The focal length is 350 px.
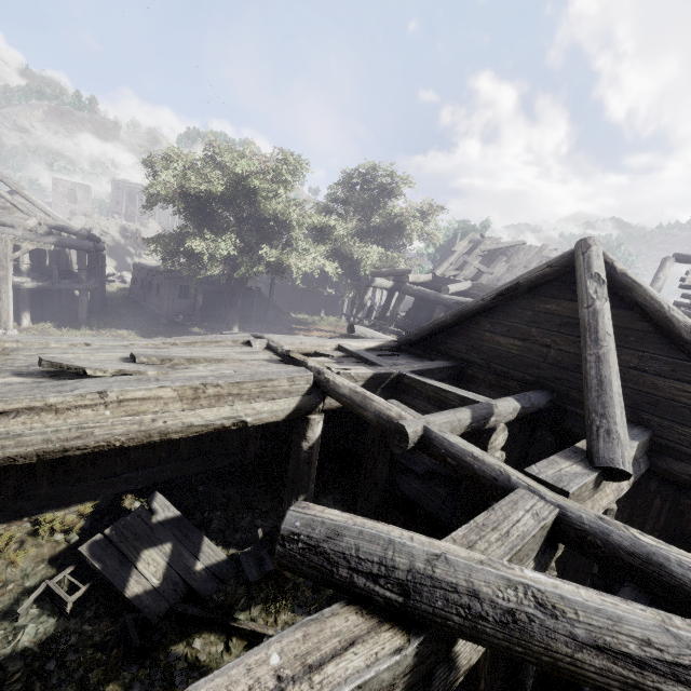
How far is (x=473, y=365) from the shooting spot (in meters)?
9.01

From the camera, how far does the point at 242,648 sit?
5.79 metres

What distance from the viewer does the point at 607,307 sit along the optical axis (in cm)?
567

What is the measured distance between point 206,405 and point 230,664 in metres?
3.78

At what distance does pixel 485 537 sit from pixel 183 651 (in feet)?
18.9

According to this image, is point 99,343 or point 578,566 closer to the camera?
point 578,566

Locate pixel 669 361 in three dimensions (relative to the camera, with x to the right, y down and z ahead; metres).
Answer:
(5.70, 0.27, 6.07)

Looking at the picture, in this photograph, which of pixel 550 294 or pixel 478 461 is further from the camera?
pixel 550 294

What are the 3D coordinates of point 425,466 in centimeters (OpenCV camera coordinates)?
(216, 327, 930)

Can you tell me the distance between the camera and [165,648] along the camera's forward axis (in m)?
5.55

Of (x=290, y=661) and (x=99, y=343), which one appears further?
(x=99, y=343)

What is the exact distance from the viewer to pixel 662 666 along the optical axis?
167 cm

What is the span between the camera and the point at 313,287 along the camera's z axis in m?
36.0

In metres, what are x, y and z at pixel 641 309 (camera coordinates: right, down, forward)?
(5.37, -0.66, 6.27)

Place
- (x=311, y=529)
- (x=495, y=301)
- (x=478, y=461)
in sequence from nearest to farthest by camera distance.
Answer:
(x=311, y=529), (x=478, y=461), (x=495, y=301)

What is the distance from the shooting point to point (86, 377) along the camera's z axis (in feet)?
15.7

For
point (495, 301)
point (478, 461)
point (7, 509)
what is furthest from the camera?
point (495, 301)

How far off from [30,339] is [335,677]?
6.67 m

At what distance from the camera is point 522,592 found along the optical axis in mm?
1909

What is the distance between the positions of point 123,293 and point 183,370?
1286 inches

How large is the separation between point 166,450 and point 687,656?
821 centimetres

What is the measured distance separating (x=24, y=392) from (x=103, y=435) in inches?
36.6

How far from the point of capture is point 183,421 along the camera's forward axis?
15.9ft
